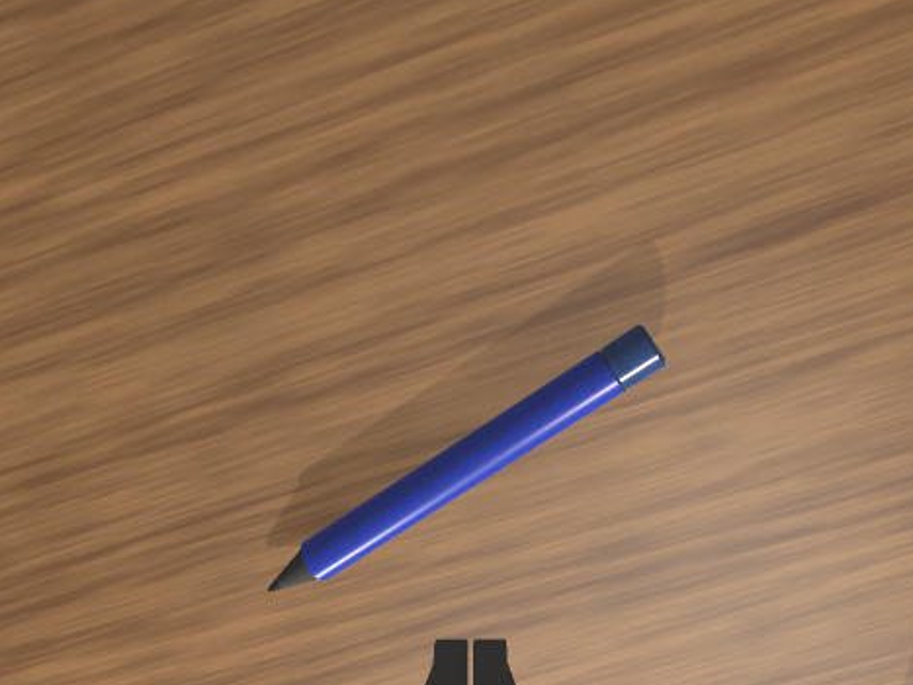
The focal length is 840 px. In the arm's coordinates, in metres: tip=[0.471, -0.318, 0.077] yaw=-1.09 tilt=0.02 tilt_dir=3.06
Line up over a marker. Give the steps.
Marker: pixel (476, 456)
Going straight down, the gripper lands at: (474, 460)
Error right in the image ≈ 0.000 m
Error up in the image ≈ 0.001 m
Image right, in the arm's axes = (cos(yaw), sin(yaw)) = (cos(-1.09), sin(-1.09)) = (0.462, -0.887)
Image up, in the arm's axes = (-sin(yaw), cos(yaw)) = (0.887, 0.462)
Move = error right × image right + error up × image up = 0.000 × (0.462, -0.887) + 0.001 × (0.887, 0.462) = (0.001, 0.000) m
New position = tip + move = (0.471, -0.318) + (0.001, 0.000) = (0.472, -0.318) m
Length of the move = √(0.001² + 0.000²) = 0.001 m
Lined up already (within 0.02 m)? 0.001 < 0.02, so yes
